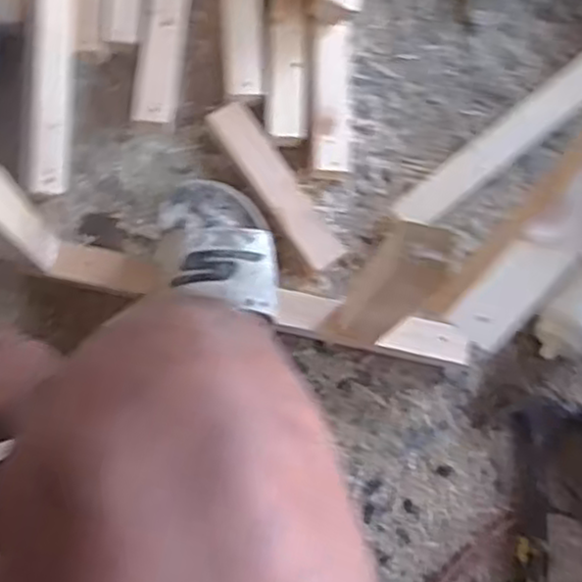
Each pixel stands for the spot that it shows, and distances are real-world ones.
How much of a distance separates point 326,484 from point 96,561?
0.229 ft

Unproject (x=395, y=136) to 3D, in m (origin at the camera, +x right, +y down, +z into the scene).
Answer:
(0.107, -0.166, 0.788)

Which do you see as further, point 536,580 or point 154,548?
point 536,580

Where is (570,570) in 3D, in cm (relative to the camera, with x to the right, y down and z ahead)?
(25.0, 25.2, 75.3)

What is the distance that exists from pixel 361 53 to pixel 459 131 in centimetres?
13.4

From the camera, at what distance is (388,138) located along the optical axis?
0.79 m

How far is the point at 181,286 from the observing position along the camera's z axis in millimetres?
634

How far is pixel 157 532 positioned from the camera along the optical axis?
0.641ft

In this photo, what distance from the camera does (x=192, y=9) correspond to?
2.537ft

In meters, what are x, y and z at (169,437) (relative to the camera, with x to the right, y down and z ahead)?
(-0.033, 0.038, 0.198)

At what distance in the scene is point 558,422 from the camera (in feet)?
2.44

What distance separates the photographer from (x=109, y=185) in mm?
728

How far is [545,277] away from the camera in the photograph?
0.47 meters

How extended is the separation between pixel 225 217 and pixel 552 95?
34.2 cm

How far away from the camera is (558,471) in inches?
29.45

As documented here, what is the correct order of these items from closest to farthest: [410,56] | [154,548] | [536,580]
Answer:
[154,548]
[536,580]
[410,56]

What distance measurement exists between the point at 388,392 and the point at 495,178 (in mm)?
231

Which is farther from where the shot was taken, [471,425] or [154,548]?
[471,425]

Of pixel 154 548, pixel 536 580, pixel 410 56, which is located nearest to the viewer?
pixel 154 548

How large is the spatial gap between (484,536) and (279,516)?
0.59 m

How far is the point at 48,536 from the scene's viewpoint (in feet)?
0.65

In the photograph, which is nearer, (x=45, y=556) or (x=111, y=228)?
(x=45, y=556)

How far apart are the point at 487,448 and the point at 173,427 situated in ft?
1.99
